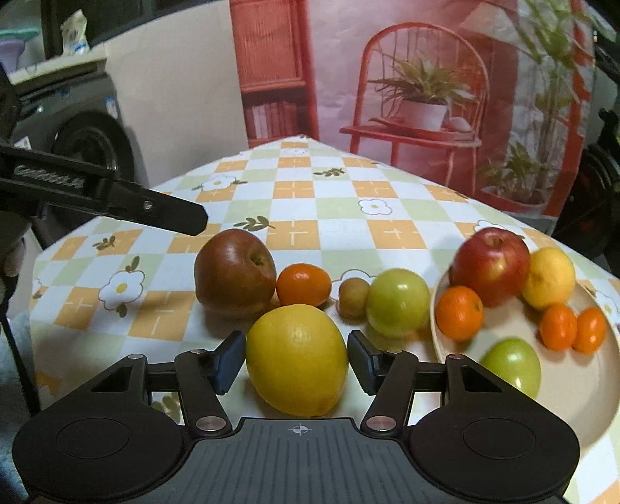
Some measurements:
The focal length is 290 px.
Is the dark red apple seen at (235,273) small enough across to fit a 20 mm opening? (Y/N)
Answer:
N
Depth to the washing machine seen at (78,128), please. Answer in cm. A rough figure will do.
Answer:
Approximately 73 cm.
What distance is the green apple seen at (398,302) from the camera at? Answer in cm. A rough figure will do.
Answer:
It's about 17 cm away.
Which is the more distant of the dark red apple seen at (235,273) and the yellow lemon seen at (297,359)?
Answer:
I'd go with the dark red apple.
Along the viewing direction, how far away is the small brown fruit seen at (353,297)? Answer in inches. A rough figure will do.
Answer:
It's roughly 8 in from the lens.
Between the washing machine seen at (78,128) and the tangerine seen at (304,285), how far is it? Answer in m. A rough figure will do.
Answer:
~1.10 m
